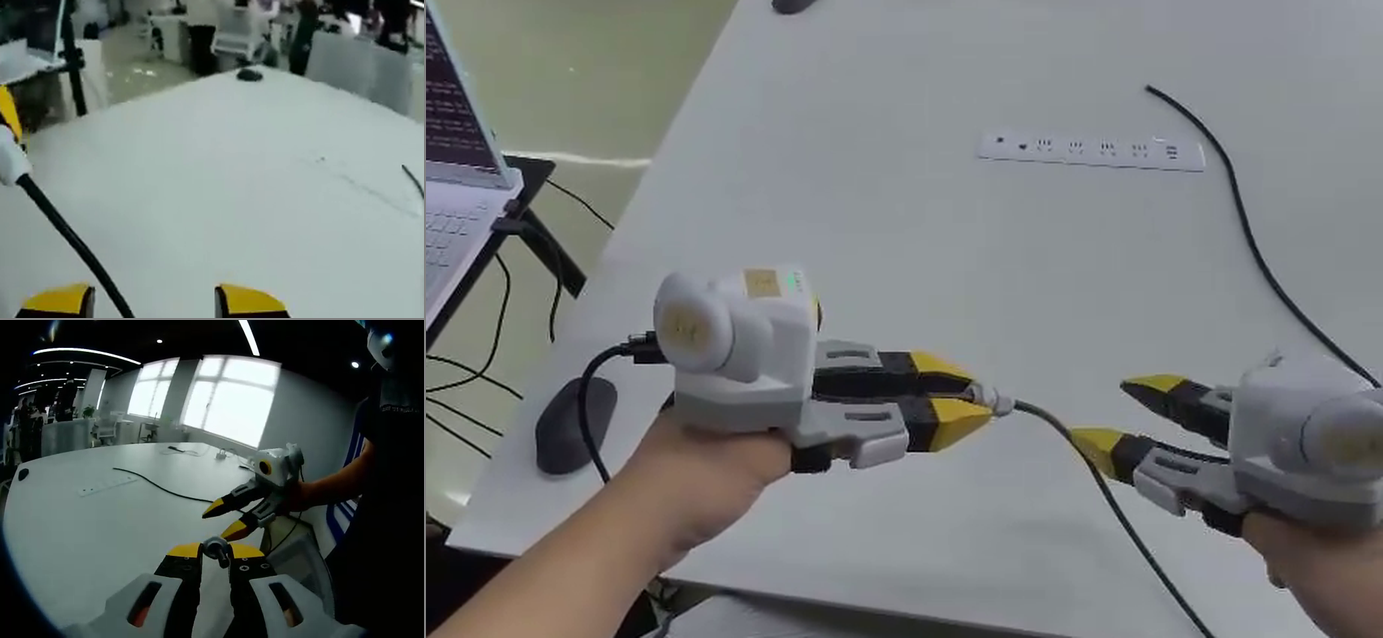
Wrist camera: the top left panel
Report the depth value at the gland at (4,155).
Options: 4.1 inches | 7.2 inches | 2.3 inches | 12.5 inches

4.1 inches

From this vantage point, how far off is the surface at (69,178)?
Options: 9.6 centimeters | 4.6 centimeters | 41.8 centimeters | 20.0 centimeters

41.8 centimeters

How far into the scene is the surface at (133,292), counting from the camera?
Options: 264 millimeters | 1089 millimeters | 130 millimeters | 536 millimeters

264 millimeters

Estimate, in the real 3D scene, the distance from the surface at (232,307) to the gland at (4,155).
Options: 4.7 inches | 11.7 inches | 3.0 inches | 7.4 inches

4.7 inches

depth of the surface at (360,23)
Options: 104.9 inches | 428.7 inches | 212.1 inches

104.9 inches

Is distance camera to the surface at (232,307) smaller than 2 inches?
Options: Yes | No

No

